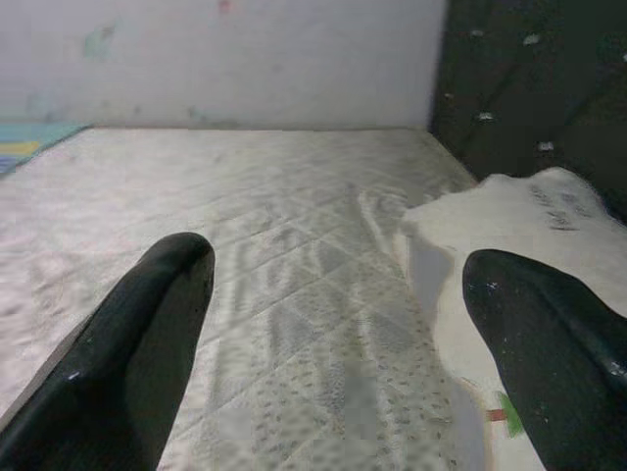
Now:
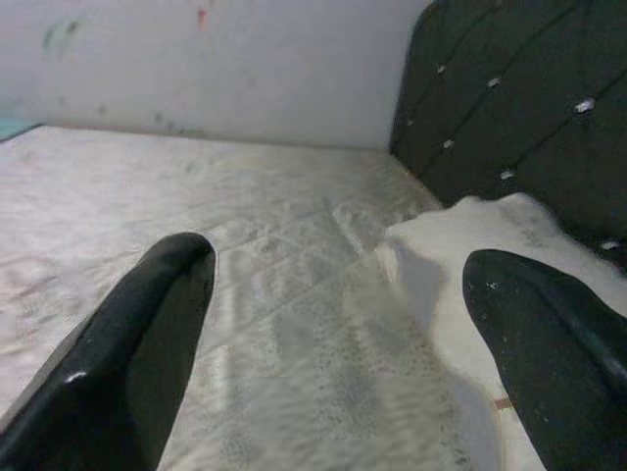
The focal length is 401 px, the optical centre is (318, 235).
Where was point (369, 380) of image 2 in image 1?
[365, 378]
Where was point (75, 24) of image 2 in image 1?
[110, 28]
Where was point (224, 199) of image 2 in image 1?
[245, 189]
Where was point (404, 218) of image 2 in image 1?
[430, 200]
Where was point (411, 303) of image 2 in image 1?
[420, 295]
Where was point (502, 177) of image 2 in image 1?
[543, 148]
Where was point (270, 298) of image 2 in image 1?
[274, 290]
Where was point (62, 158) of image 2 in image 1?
[100, 158]
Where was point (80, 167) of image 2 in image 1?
[115, 165]
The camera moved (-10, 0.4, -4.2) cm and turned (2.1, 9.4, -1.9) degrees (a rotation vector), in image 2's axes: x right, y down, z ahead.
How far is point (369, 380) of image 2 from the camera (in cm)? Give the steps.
Match in image 1: (365, 378)
Lens distortion: small
Without the rotation = (365, 378) rotated by (-2.1, -9.4, 1.9) degrees = (294, 394)
Shift in x = 294 − 369 = -75 px
Pixels from centre = 294 − 318 = -24 px
Depth = (focal length × move right − pixels from centre × move ahead) / shift = (401 × (-10) − (-24) × (-4.2)) / (-75) = (-4010 − 100.8) / (-75) = -4110.8 / (-75) = 54.8 cm
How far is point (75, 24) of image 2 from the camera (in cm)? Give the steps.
Match in image 1: (110, 28)
Lens distortion: small
Without the rotation = (110, 28) rotated by (-2.1, -9.4, 1.9) degrees = (31, 17)
Shift in x = 31 − 75 = -44 px
Pixels from centre = 31 − 318 = -287 px
Depth = (focal length × move right − pixels from centre × move ahead) / shift = (401 × (-10) − (-287) × (-4.2)) / (-44) = (-4010 − 1205.4) / (-44) = -5215.4 / (-44) = 118.5 cm
